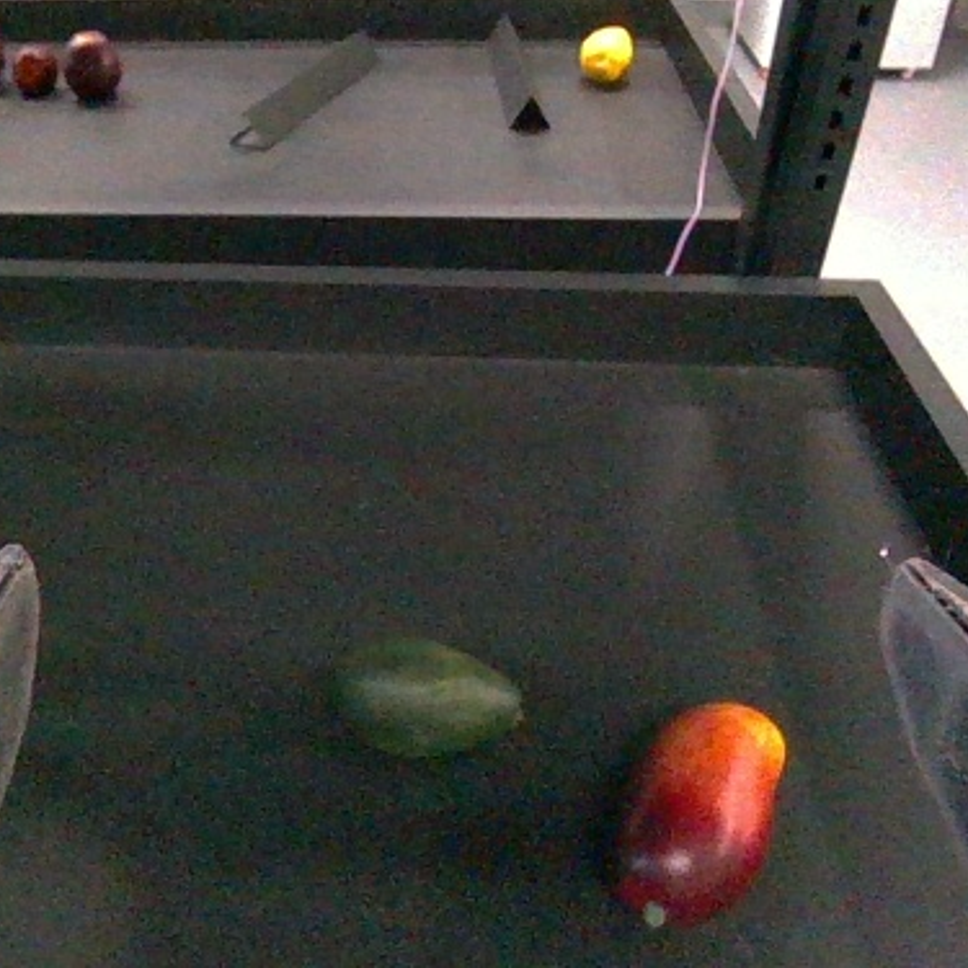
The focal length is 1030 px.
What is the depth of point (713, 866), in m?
0.444
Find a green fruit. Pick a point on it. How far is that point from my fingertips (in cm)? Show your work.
Where the fingertips would meet: pixel (455, 591), depth ≈ 10.0 cm
Green fruit: pixel (416, 698), depth ≈ 51.6 cm
Forward = object depth − fingertip depth = 51.6 − 10.0 = 41.6 cm
Right of the fingertips ≈ 1.3 cm
Down from the fingertips ≈ 14.7 cm
Distance = √(forward² + right² + down²) = √(41.6² + 1.3² + 14.7²) = 44.1 cm
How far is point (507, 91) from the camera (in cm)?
131.0
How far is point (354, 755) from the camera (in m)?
0.528
